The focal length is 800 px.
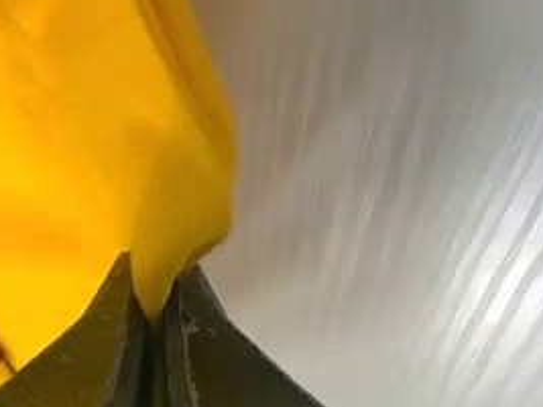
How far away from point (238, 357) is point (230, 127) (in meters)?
0.061

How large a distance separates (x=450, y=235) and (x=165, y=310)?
0.067 meters

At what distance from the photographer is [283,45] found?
134 mm

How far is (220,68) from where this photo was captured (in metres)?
0.141

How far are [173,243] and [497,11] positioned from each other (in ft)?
0.209

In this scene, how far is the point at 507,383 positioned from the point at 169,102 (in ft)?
0.339

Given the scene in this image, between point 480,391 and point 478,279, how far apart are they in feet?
0.134

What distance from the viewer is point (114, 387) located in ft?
0.276

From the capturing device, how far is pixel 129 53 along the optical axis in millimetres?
134

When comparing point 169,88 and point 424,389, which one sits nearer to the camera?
point 169,88

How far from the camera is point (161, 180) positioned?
142 millimetres

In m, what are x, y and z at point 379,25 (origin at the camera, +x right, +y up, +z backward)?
(0.017, 0.028, -0.126)

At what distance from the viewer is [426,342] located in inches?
7.27

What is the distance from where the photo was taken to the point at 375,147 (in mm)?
146

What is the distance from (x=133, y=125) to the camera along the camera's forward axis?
0.463 ft

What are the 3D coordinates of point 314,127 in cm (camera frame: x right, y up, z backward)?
(0.7, 1.4, -14.6)

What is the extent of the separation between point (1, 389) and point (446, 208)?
0.094 m

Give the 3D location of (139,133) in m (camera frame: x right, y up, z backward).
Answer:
(-0.024, 0.013, -0.142)

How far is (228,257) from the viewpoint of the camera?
18.3 centimetres
